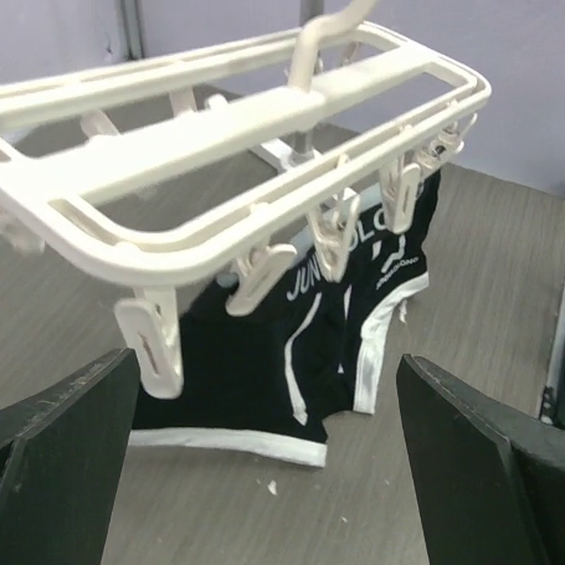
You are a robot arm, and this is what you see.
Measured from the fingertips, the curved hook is 8.1 inches away.
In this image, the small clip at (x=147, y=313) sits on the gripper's left.
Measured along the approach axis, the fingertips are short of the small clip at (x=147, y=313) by 1.6 inches.
